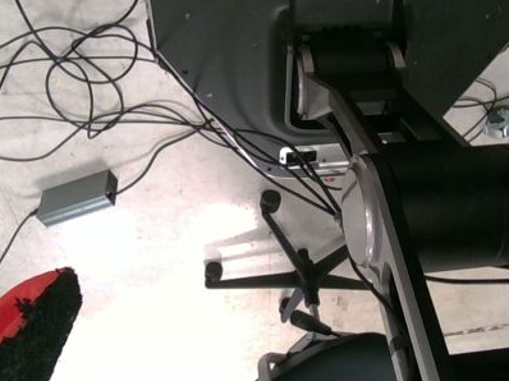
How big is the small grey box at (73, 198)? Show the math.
True size: about 22.0 cm
Opposite edges: (38, 210), (117, 185)
Apparent size = sqrt((117 - 38)^2 + (210 - 185)^2) = 83 px
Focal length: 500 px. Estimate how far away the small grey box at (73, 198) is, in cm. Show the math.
Depth = focal length * true size / apparent size = 500 * 22.0 / 83 = 132.5 cm
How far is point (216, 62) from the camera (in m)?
0.815
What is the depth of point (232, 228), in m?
1.561
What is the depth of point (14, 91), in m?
1.139
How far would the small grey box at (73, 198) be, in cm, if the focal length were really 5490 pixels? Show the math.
Depth = focal length * true size / apparent size = 5490 * 22.0 / 83 = 1455.2 cm
